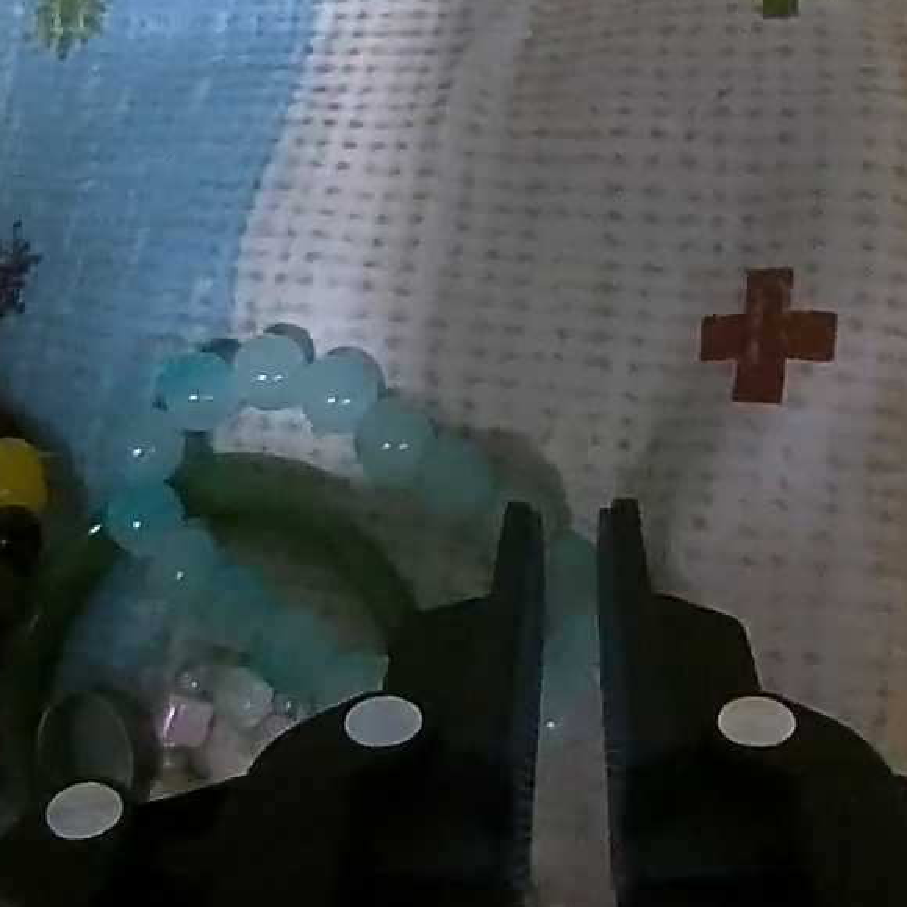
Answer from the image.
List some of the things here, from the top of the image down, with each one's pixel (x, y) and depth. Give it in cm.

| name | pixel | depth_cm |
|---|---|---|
| green bangle | [265, 502] | 13.3 |
| light blue bead bracelet | [307, 657] | 12.4 |

